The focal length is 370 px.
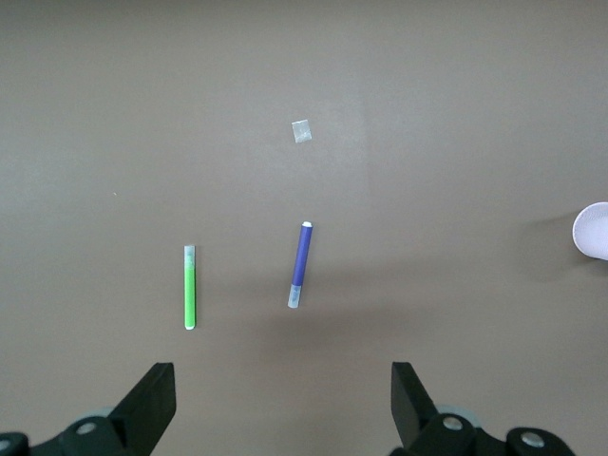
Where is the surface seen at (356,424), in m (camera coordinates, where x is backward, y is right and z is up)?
(-0.578, 0.079, -0.303)

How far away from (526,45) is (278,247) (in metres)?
0.451

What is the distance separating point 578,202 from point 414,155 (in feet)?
0.799

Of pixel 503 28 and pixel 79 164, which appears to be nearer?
pixel 503 28

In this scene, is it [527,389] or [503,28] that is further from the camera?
[527,389]

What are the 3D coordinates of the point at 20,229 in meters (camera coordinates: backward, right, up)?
(-0.583, -0.458, 0.004)

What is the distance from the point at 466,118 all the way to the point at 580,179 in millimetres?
184

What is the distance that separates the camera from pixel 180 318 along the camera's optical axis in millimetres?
581

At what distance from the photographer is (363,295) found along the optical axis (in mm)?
557

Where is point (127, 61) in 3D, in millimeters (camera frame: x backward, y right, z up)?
(-544, -267, 255)

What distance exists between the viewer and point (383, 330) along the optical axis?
1.839 ft

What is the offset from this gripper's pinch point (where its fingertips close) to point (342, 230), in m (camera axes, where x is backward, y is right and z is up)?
(-0.385, 0.063, 0.065)

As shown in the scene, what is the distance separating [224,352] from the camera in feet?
1.907

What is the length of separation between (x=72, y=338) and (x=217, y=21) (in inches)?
21.51

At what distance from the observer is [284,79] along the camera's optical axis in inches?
20.97

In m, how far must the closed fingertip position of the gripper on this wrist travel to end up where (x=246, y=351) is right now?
0.441

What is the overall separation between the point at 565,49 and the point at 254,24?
43.6 centimetres

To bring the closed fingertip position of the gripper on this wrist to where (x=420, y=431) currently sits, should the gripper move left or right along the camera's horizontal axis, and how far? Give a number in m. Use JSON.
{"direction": "right", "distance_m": 0.045}

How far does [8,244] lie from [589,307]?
2.961 ft

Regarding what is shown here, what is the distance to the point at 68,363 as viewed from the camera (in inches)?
23.65

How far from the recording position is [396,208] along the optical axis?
541 mm

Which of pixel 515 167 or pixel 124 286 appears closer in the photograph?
pixel 515 167

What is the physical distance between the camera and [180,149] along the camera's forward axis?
553mm

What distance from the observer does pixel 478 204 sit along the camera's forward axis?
0.533 metres

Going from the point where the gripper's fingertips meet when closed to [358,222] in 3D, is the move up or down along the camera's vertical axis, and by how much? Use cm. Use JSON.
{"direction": "up", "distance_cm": 7.6}
